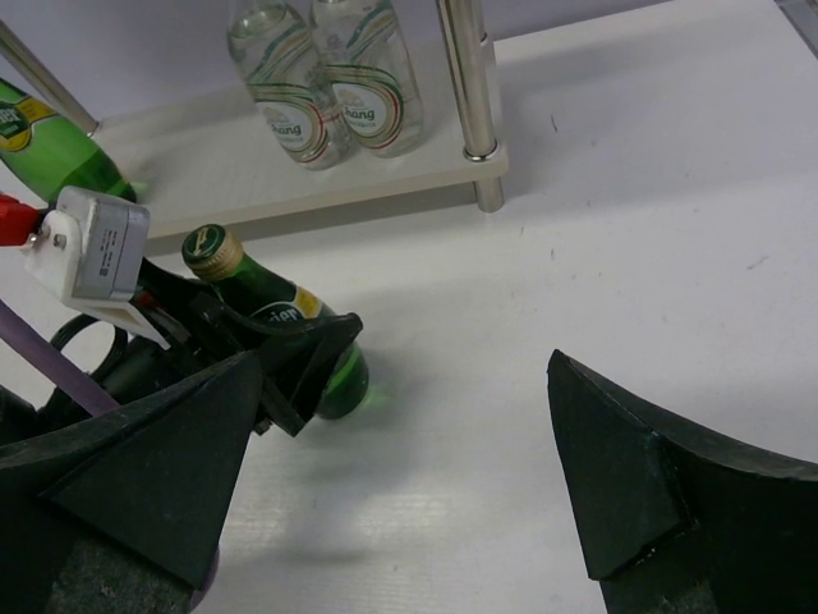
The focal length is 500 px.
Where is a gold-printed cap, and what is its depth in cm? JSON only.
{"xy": [211, 248], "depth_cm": 24.6}
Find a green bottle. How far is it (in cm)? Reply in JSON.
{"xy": [251, 288], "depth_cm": 26.8}
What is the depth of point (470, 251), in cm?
44.2
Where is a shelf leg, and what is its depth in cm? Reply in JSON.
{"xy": [473, 82], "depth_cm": 34.9}
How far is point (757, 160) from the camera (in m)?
0.42
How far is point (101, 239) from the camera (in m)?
0.20
